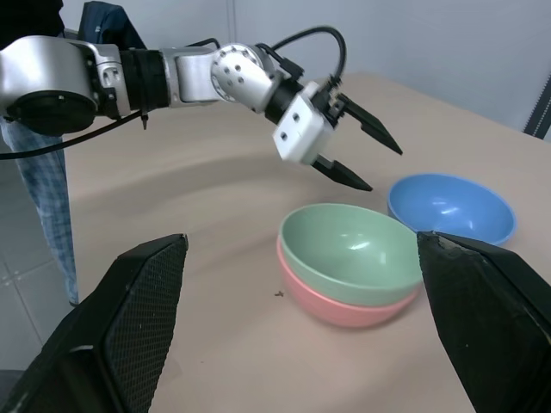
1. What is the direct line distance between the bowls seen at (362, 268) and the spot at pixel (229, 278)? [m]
0.136
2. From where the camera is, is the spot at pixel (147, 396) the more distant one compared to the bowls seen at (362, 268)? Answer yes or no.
No.
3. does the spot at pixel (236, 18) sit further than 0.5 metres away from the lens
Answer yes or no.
Yes.
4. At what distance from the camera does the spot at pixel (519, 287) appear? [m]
0.064
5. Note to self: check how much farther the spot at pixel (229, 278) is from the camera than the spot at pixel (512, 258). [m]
0.278
